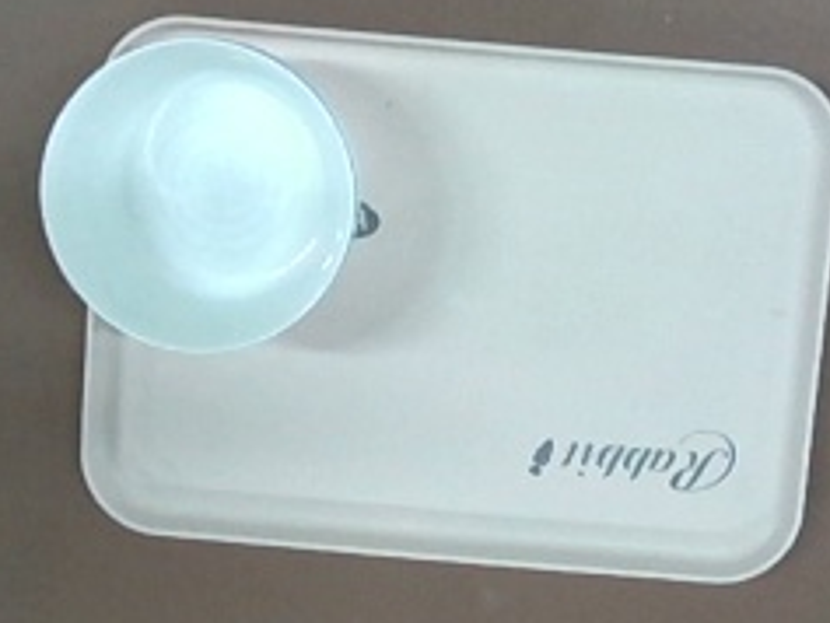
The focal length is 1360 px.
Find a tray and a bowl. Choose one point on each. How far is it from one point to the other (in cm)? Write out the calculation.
Tray: at (516, 330), depth: about 57.1 cm
Bowl: at (201, 190), depth: about 54.9 cm
Difference in the image plane: about 14.0 cm
Depth difference = 57.1 - 54.9 = 2.2 cm
Distance = sqrt(difference in the image plane^2 + depth difference^2) = sqrt(14.0^2 + 2.2^2) = 14.2 cm
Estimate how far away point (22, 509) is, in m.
0.584
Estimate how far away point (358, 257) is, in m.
0.568
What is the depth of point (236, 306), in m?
0.542
